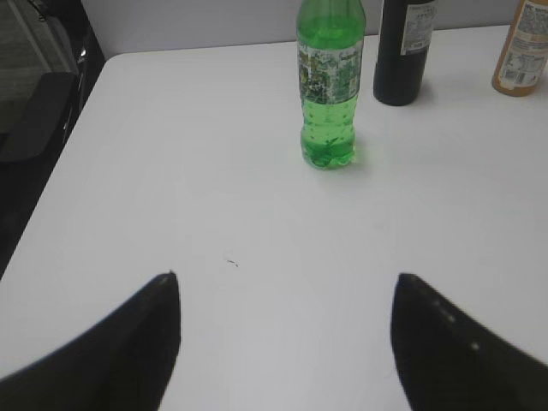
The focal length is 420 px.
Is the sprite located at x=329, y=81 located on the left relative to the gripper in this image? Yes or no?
no

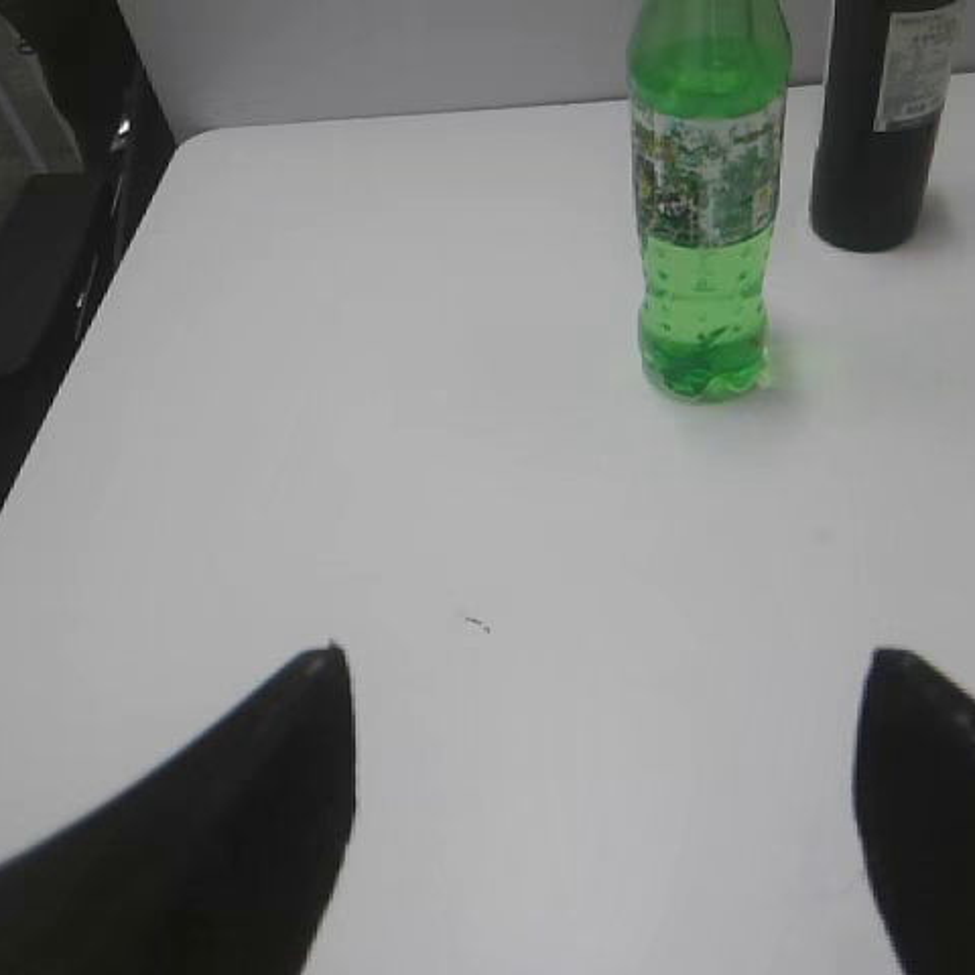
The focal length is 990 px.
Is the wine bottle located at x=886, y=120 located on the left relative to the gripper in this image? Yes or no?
no

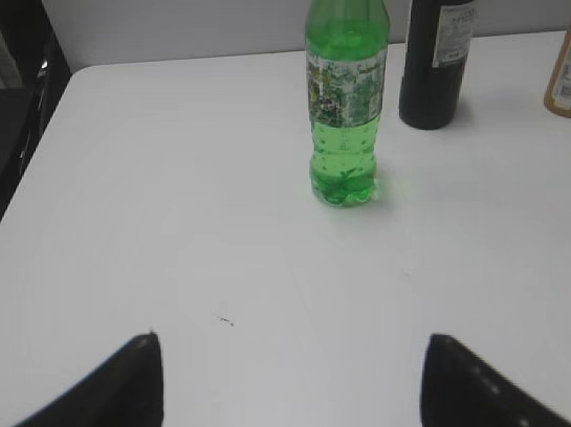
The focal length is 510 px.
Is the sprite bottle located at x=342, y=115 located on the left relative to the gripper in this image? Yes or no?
no

